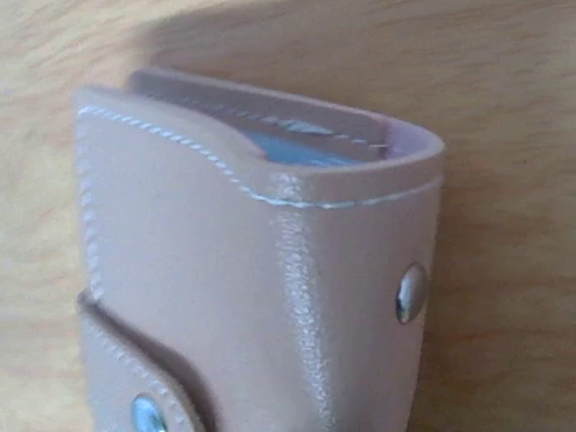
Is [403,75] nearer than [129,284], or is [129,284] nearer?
[403,75]

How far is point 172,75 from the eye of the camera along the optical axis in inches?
4.41

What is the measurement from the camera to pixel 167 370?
4.16 inches

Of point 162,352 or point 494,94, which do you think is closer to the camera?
point 494,94

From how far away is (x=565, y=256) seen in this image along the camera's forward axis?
8.0cm

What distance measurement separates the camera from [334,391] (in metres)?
0.08

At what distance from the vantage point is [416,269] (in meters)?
0.08

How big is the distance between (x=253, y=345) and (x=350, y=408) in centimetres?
1.7

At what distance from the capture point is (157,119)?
0.10 m

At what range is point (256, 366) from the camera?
8.8 centimetres

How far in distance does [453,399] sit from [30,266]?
11.2 centimetres

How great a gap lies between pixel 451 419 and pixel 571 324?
0.03 meters

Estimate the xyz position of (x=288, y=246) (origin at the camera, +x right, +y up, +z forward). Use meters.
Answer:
(0.000, -0.004, 0.075)

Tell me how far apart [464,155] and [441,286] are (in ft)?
0.06

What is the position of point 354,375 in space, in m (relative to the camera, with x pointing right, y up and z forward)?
(0.008, -0.019, 0.077)

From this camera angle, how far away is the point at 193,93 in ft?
0.35

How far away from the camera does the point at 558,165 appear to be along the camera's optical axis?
0.257 ft

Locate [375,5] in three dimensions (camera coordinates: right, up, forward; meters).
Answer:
(0.012, 0.028, 0.089)

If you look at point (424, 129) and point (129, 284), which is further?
point (129, 284)

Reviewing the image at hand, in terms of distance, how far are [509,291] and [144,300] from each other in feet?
0.19
